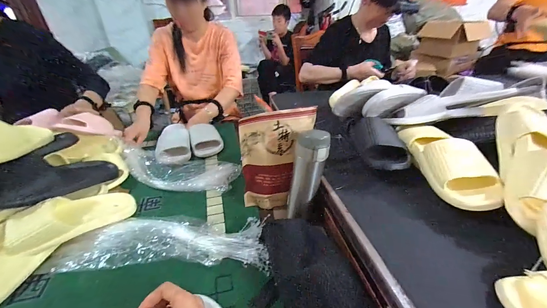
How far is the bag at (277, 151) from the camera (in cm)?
53.2
